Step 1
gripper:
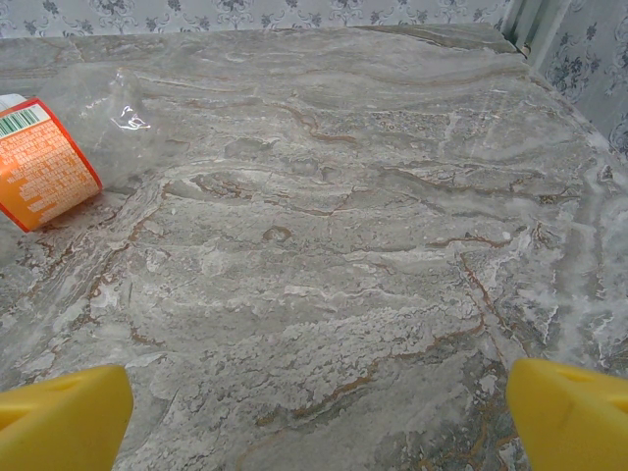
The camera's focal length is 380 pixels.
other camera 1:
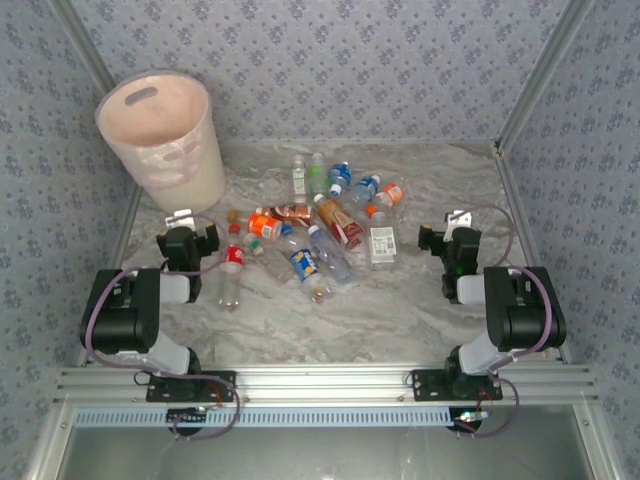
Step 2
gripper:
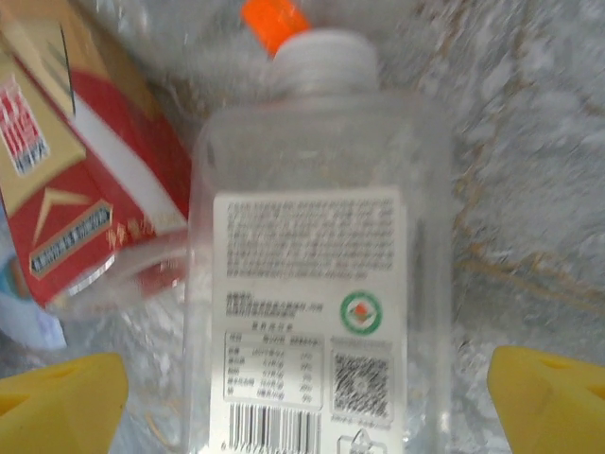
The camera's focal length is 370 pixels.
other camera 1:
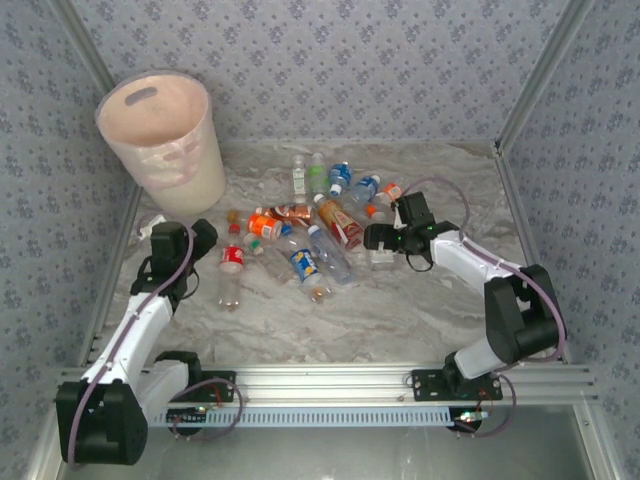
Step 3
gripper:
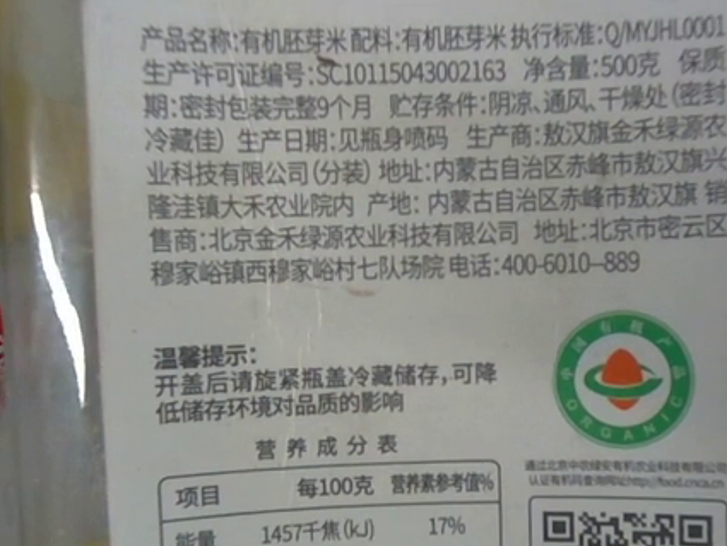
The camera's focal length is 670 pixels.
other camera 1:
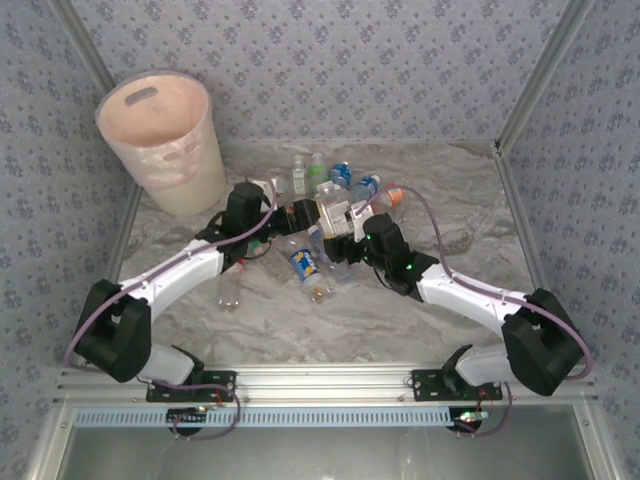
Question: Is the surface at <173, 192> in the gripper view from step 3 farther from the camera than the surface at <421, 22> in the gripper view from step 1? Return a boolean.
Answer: false

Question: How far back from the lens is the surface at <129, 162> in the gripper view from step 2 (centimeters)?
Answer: approximately 13 centimeters

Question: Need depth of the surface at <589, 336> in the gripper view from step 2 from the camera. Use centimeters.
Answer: approximately 13 centimeters

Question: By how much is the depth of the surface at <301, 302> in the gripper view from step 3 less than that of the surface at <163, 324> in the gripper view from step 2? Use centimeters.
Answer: 12 centimeters

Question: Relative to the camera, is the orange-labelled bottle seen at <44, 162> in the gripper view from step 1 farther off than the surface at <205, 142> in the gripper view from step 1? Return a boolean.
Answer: false

